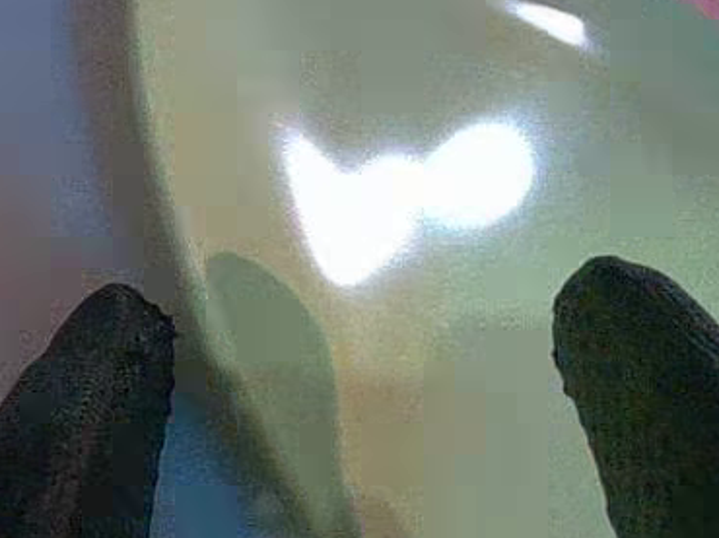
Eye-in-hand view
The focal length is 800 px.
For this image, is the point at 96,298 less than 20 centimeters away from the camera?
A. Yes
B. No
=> A
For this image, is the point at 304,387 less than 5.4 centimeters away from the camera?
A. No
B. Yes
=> A
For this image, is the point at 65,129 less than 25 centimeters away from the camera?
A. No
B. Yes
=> B
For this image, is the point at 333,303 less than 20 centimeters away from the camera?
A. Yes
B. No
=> A
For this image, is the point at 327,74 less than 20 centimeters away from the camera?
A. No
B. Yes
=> B
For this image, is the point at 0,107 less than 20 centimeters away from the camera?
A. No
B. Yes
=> B
